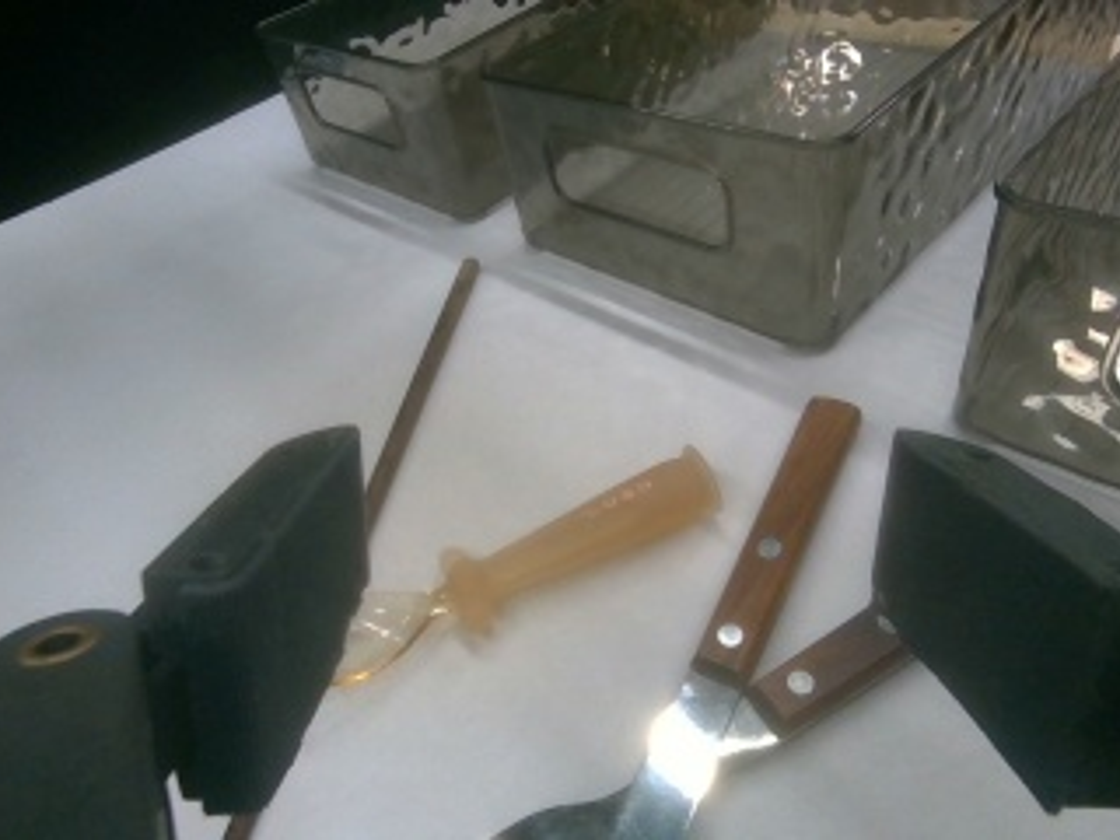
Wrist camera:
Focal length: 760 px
the matching wooden handle near column 736, row 638 width (real):
1.4 centimeters.
closer to viewer the matching wooden handle near column 736, row 638 vs the spoon:
The matching wooden handle.
